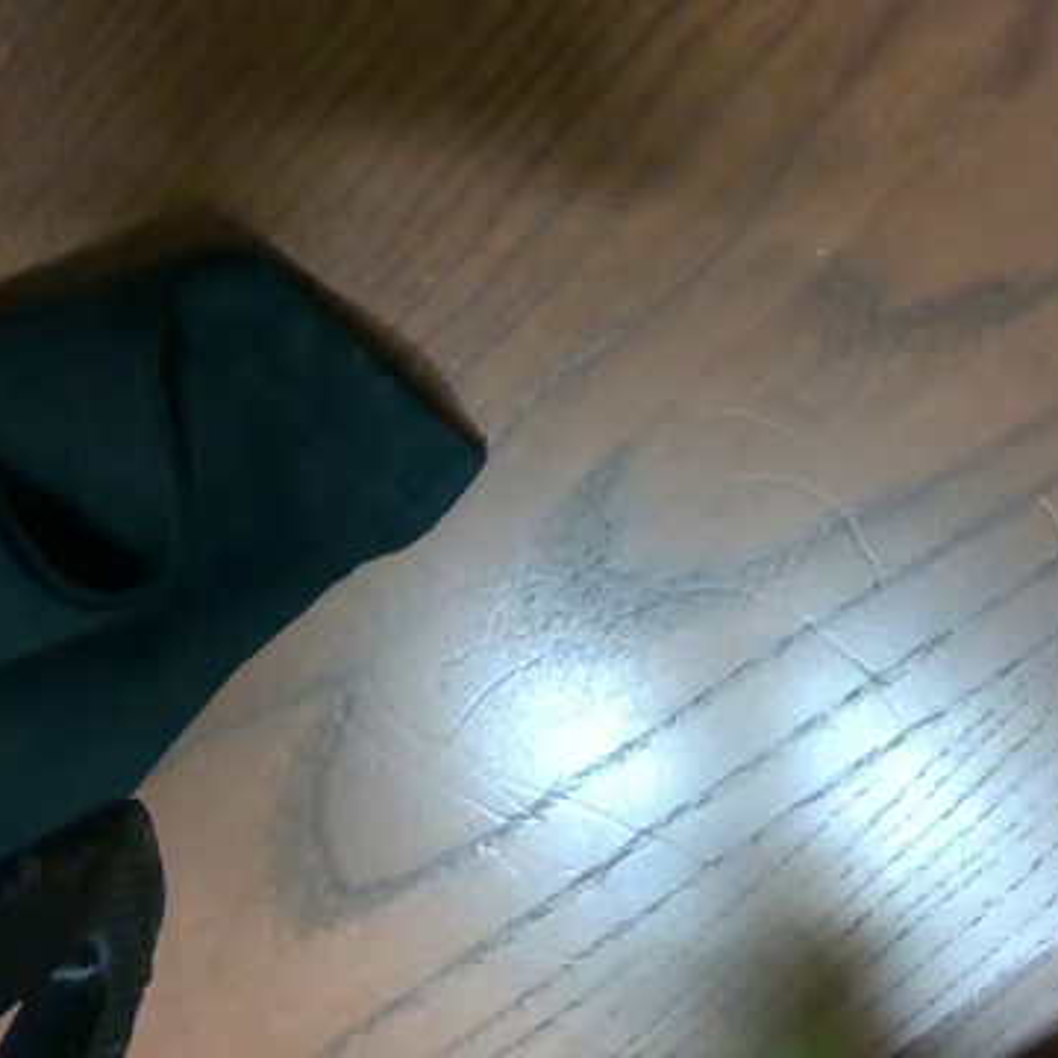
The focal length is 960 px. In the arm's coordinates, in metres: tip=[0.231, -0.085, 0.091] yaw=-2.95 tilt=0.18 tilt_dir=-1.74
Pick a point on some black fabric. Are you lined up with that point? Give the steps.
Black fabric: pixel (24, 512)
Spot straight below the gripper: (588, 565)
Gap right in the picture ≈ -0.111 m
Gap up in the picture ≈ 0.011 m
Picture right, in the arm's axes = (cos(yaw), sin(yaw)) = (cos(-2.95), sin(-2.95)) = (-0.982, -0.190)
Picture up, in the arm's axes = (-sin(yaw), cos(yaw)) = (0.190, -0.982)
Move = gap right × picture right + gap up × picture up = -0.111 × (-0.982, -0.190) + 0.011 × (0.190, -0.982) = (0.111, 0.010) m
New position = tip + move = (0.231, -0.085) + (0.111, 0.010) = (0.342, -0.075) m
Length of the move = √(0.111² + 0.010²) = 0.111 m
Lined up (within 0.02 m)? 0.111 ≥ 0.02, so no
